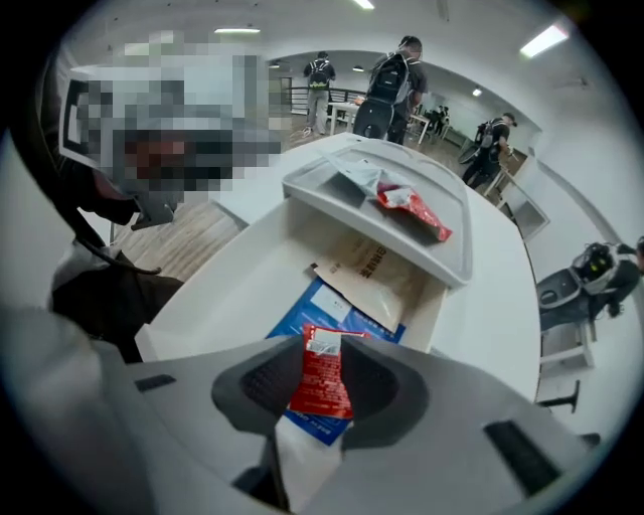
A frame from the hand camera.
Compute the norm of the vector from pixel (259, 225) to the small red packet @ (323, 372). Report lengths in cm.

13.3 centimeters

Please tell me the depth of the small red packet @ (323, 372) as seen from the camera. Report lengths in cm.

9.9 centimeters

Tell me if the blue packet @ (301, 316) is farther away than the tan packet @ (378, 271). Yes or no?

No

Estimate depth: pixel (195, 240). Report lengths in cm.

107.5 centimeters

